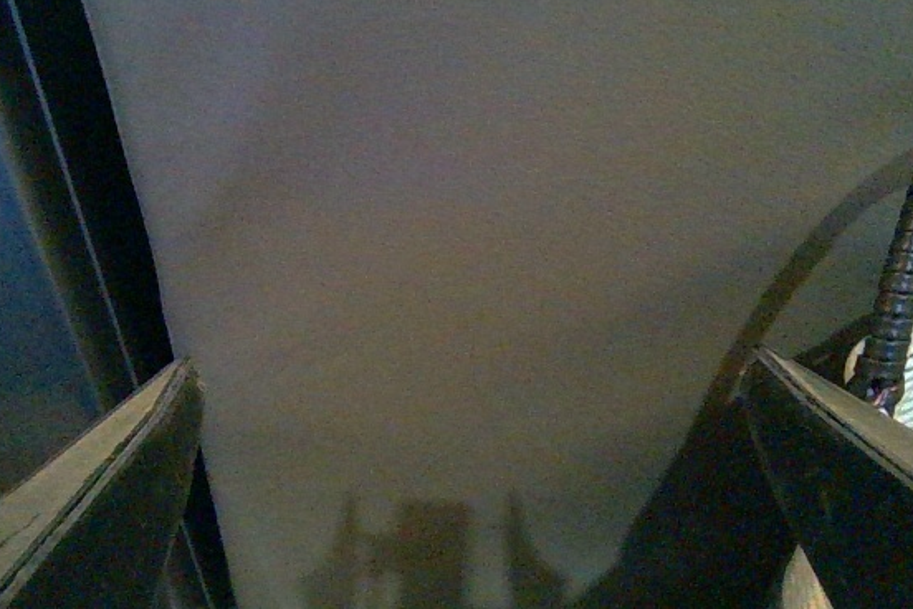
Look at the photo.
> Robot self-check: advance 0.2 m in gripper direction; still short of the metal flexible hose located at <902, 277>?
No
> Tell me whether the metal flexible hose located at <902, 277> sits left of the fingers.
No
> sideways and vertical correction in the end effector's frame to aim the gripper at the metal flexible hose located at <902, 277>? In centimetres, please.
Right 13.4 cm, down 3.7 cm
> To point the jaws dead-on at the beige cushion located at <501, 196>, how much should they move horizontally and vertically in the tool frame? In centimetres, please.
Right 3.3 cm, down 5.9 cm
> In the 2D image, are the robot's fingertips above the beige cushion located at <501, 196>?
No
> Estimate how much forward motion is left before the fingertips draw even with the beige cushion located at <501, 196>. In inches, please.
Approximately 6.6 in
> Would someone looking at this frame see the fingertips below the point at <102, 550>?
No
